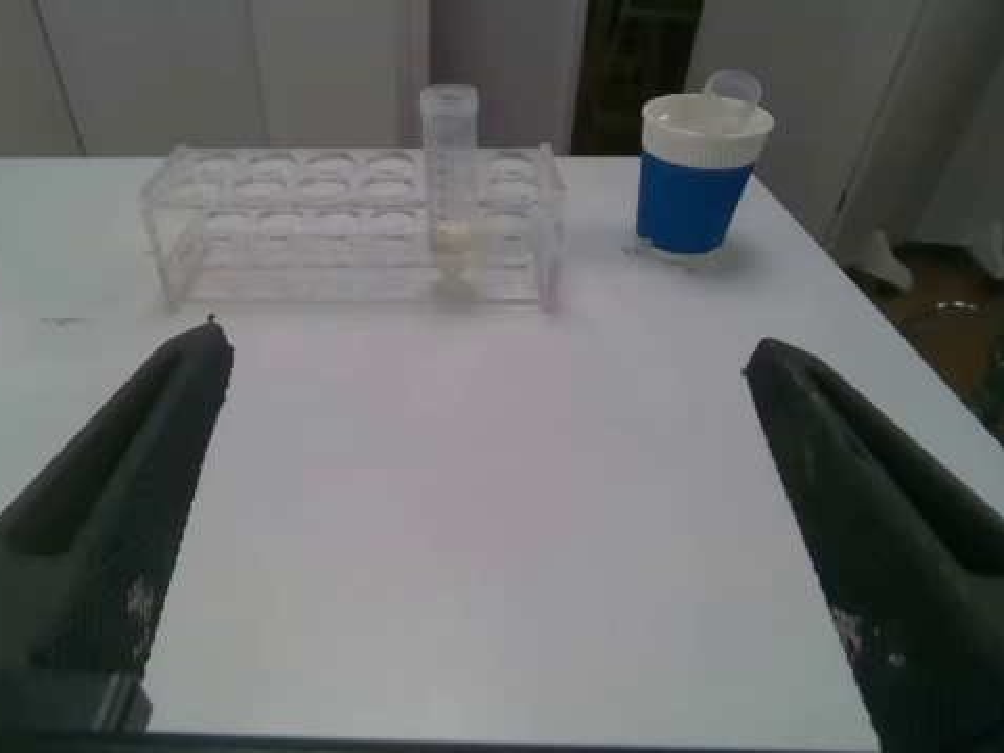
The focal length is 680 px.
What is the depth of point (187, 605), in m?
0.259
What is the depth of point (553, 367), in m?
0.370
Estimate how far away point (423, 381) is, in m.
0.361
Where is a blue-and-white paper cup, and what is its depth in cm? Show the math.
Position in the image: (695, 164)
Edge pixels: (699, 257), (708, 103)
Size in the image = sqrt((708 - 699)**2 + (257 - 103)**2) = 154 px
Physical size ~ 9.8 cm
Depth = focal length * physical size / size in the image = 680 * 9.8 / 154 = 43.3 cm
